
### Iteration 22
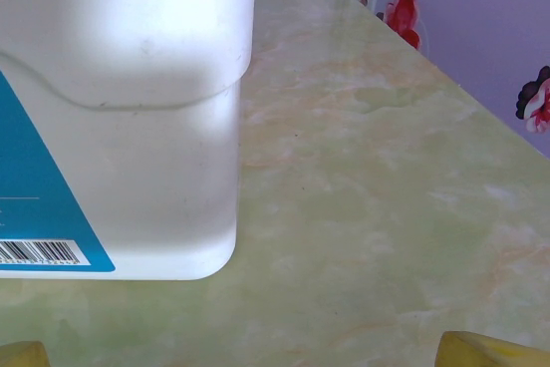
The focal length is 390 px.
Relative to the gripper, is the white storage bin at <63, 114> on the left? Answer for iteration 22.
yes
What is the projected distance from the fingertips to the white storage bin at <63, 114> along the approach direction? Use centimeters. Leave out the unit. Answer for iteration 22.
2.8

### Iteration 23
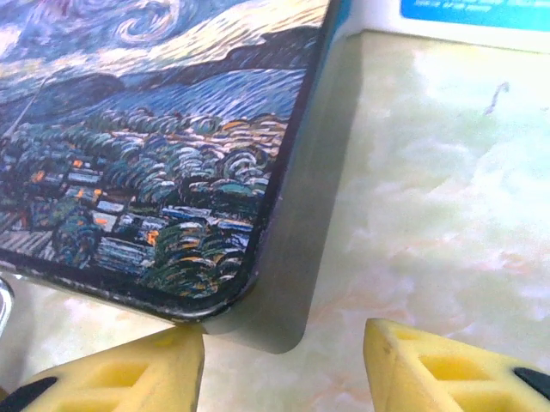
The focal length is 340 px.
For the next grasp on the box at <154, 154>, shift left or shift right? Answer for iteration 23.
left

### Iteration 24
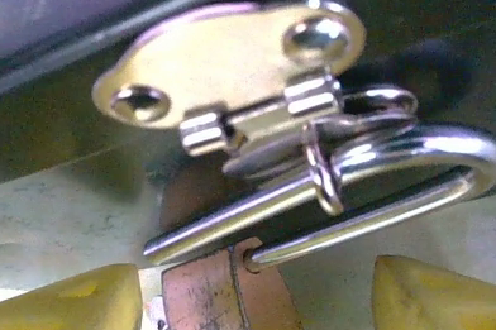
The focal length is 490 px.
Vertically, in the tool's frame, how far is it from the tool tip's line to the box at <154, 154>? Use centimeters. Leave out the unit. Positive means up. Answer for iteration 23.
+4.6
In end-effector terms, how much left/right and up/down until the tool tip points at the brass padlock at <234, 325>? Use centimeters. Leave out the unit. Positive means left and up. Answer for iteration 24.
+0.4, -0.2
